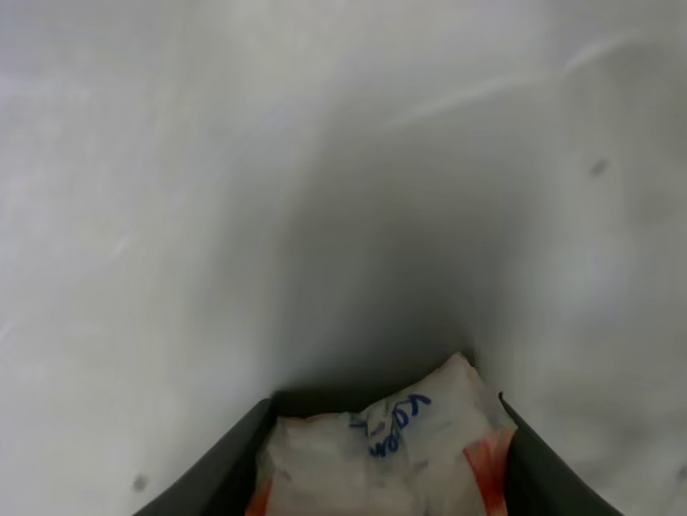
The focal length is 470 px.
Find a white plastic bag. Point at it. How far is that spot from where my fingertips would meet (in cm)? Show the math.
Where the fingertips would meet: pixel (377, 423), depth ≈ 9.5 cm
White plastic bag: pixel (405, 457), depth ≈ 7.0 cm
Forward = object depth − fingertip depth = 7.0 − 9.5 = -2.5 cm
Right of the fingertips ≈ 0.4 cm
Down from the fingertips ≈ -0.4 cm
Total distance = √(forward² + right² + down²) = √((-2.5)² + 0.4² + (-0.4)²) = 2.6 cm
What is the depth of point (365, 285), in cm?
9.1
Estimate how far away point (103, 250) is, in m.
0.09
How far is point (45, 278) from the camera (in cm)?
8.5
